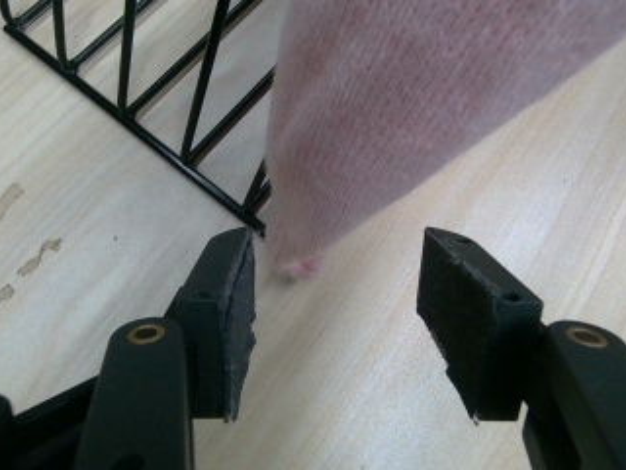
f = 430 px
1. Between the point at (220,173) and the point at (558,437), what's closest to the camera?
point at (558,437)
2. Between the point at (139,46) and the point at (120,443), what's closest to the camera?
point at (120,443)
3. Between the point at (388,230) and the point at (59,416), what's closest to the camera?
point at (59,416)
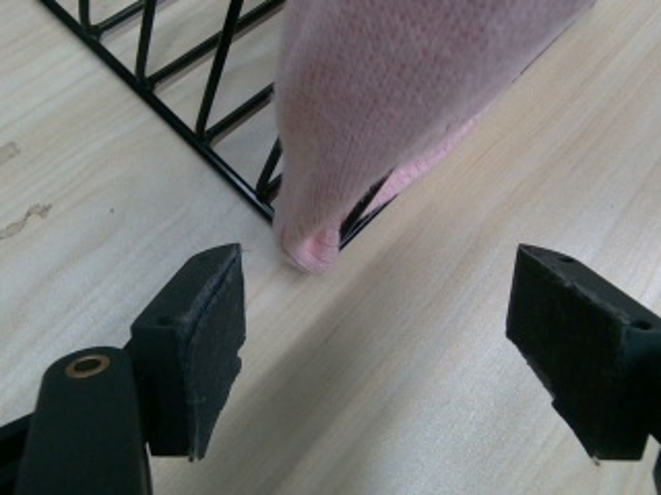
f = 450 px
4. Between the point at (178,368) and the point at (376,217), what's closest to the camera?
point at (178,368)
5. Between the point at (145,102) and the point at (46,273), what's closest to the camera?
point at (46,273)
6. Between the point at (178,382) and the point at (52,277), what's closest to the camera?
point at (178,382)
